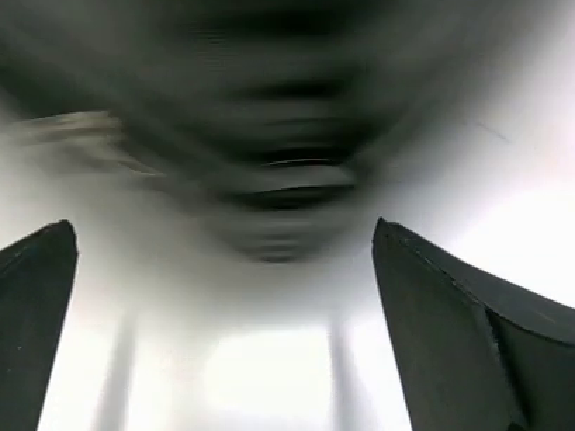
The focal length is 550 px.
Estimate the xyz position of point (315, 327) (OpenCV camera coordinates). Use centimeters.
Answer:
(1.1, 4.7, 24.0)

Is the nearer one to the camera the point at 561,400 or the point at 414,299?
the point at 561,400

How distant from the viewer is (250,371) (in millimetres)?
233

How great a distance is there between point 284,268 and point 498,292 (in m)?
0.15

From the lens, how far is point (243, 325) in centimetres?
23.9

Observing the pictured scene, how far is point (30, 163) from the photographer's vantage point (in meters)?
0.26

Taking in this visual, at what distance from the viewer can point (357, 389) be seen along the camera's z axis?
23.2cm

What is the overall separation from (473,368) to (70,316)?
19.2 cm

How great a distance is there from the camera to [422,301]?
0.374 ft

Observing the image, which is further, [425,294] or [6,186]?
[6,186]

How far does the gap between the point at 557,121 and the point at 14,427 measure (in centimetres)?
26.7

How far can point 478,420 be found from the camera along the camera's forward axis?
0.295 ft

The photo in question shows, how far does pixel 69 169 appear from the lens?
0.853ft

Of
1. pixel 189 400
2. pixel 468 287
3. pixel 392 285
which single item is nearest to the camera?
pixel 468 287

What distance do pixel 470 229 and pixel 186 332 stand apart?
135mm

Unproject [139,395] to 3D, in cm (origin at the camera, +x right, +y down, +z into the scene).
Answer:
(-6.1, 7.4, 22.9)

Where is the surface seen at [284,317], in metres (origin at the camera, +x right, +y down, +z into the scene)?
(-0.002, 0.043, 0.240)

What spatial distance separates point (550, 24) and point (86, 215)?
0.26 m

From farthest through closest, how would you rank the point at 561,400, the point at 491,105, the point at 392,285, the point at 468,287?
the point at 491,105 → the point at 392,285 → the point at 468,287 → the point at 561,400

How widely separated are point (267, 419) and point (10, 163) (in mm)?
169

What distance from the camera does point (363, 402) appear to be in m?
0.23

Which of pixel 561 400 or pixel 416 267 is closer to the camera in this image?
pixel 561 400

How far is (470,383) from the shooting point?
0.302ft
